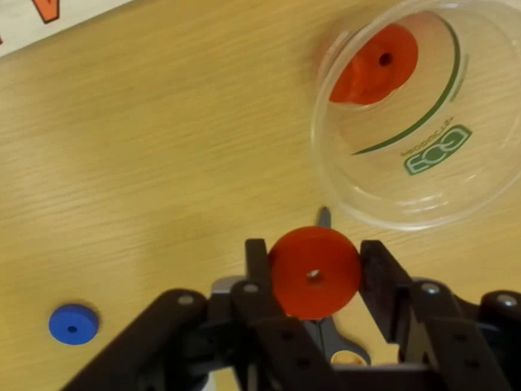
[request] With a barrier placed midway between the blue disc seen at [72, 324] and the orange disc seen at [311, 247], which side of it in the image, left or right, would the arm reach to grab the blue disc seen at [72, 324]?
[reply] Left
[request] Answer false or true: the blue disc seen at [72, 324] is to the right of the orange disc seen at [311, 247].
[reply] False
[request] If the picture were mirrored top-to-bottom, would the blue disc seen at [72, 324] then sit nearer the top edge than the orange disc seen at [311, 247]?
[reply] Yes
